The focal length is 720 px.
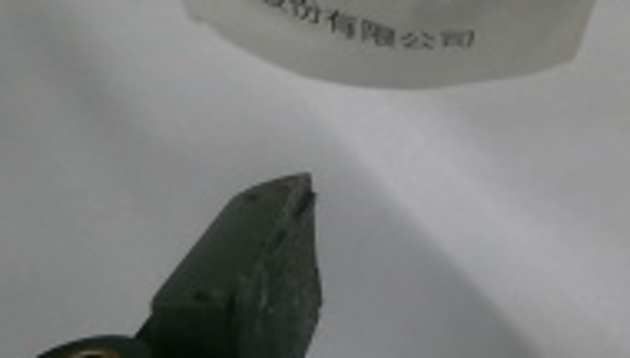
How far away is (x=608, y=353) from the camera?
0.474 feet

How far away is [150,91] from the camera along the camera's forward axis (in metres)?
0.23

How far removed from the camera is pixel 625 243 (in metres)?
0.16

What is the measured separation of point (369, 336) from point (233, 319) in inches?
3.82

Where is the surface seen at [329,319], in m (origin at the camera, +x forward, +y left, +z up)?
(0.168, -0.004, -0.033)

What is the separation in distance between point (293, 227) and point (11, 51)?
208mm

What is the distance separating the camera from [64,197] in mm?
214

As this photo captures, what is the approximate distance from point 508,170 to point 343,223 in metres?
0.04

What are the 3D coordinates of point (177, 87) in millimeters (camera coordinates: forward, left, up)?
(233, 41, 28)

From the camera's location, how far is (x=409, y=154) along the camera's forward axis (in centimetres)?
19.3

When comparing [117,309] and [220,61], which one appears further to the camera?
[220,61]

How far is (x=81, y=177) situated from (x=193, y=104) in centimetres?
3.8

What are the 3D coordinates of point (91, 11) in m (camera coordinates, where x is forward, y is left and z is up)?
(0.270, 0.076, 0.058)

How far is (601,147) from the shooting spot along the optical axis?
17.9 cm

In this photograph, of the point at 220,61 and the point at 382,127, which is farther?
the point at 220,61

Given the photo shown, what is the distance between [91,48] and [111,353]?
0.664ft

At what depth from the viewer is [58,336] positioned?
7.27 inches

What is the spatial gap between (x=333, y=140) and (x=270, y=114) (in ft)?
0.08

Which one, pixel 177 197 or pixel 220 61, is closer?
pixel 177 197

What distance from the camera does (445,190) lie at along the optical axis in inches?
7.18

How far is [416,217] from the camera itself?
0.18 meters
